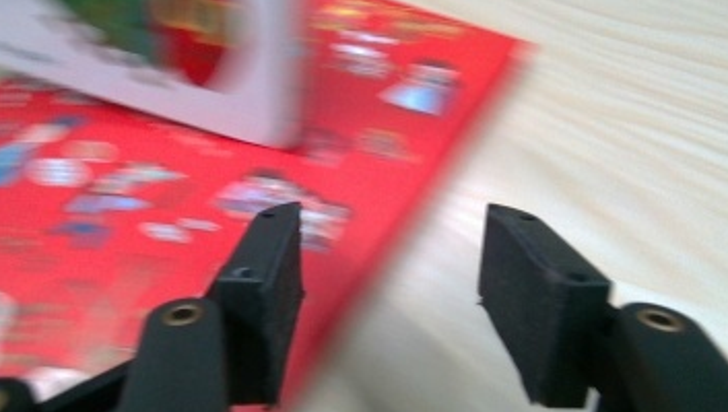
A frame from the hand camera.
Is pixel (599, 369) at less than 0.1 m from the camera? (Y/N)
Y.
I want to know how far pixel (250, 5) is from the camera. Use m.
0.123 m.
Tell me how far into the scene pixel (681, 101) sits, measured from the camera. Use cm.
17.7 cm.
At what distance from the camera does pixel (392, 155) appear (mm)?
149 mm.
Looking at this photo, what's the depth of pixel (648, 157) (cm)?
16.1 cm.
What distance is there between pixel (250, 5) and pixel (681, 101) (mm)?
165 mm.
